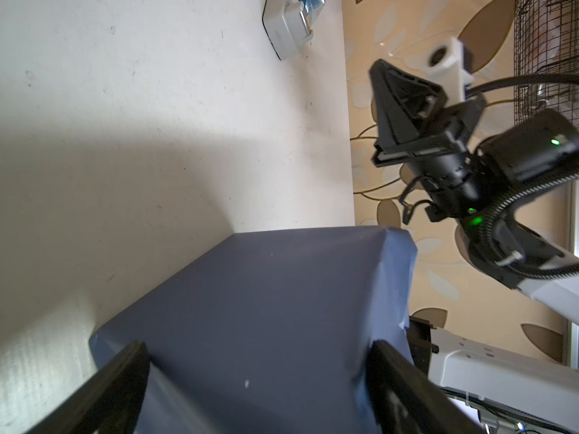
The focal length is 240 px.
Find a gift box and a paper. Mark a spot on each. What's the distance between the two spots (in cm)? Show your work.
Gift box: pixel (270, 319), depth ~ 10.1 cm
Paper: pixel (382, 263), depth ~ 12.4 cm
Gap in the image plane ~ 6.1 cm
Depth gap = 12.4 - 10.1 = 2.3 cm
Straight-line distance = sqrt(gap in the image plane**2 + depth gap**2) = sqrt(6.1**2 + 2.3**2) = 6.5 cm
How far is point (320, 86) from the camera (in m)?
0.44
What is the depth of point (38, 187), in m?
0.11
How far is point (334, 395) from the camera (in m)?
0.07
